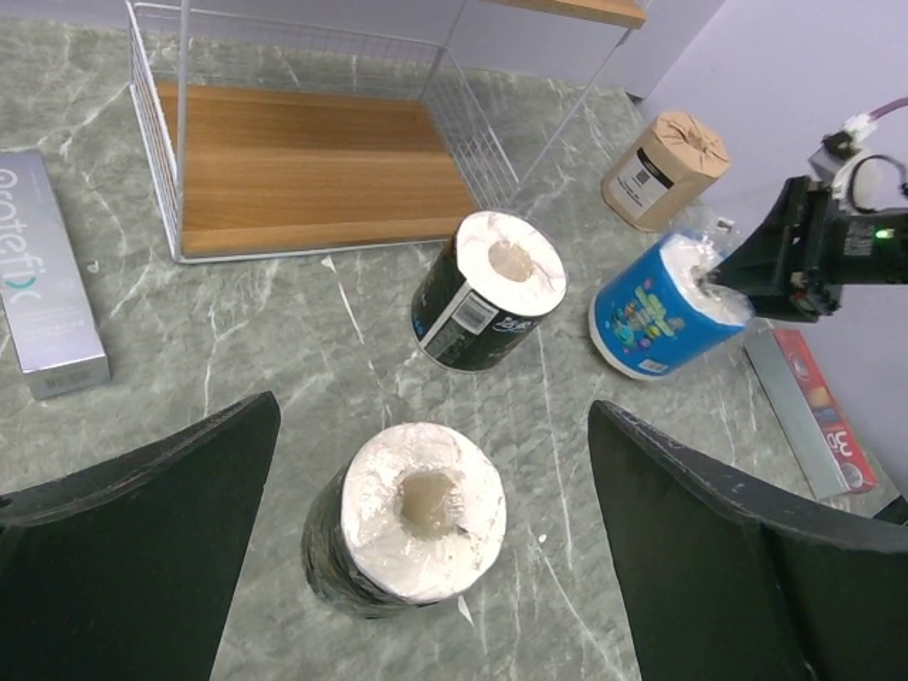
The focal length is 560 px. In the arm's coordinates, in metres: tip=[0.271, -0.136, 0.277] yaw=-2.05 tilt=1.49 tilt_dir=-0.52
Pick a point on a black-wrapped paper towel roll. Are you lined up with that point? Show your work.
Black-wrapped paper towel roll: pixel (405, 528)
Going straight down, the gripper lands at: (275, 586)
Error right in the picture: about 0.049 m
Error up in the picture: about 0.016 m
Picture right, in the arm's axes = (cos(yaw), sin(yaw)) = (cos(-2.05), sin(-2.05)) = (-0.461, -0.887)
Picture up, in the arm's axes = (-sin(yaw), cos(yaw)) = (0.887, -0.461)
Move = error right * picture right + error up * picture up = 0.049 * (-0.461, -0.887) + 0.016 * (0.887, -0.461) = (-0.008, -0.051) m
Target = tip + move = (0.271, -0.136) + (-0.008, -0.051) = (0.263, -0.187) m
Length of the move = sqrt((-0.008)^2 + (-0.051)^2) = 0.052 m
Lined up (within 0.02 m)? 0.052 >= 0.02, so no
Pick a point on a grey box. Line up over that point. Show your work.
Grey box: pixel (61, 353)
Going straight down, the gripper lands at: (275, 586)
Error right in the picture: about -0.153 m
Error up in the picture: about 0.109 m
Picture right, in the arm's axes = (cos(yaw), sin(yaw)) = (cos(-2.05), sin(-2.05)) = (-0.461, -0.887)
Picture up, in the arm's axes = (-sin(yaw), cos(yaw)) = (0.887, -0.461)
Move = error right * picture right + error up * picture up = -0.153 * (-0.461, -0.887) + 0.109 * (0.887, -0.461) = (0.167, 0.085) m
Target = tip + move = (0.271, -0.136) + (0.167, 0.085) = (0.438, -0.051) m
Length of the move = sqrt(0.167^2 + 0.085^2) = 0.187 m
Lined up already (within 0.02 m)? 0.187 >= 0.02, so no
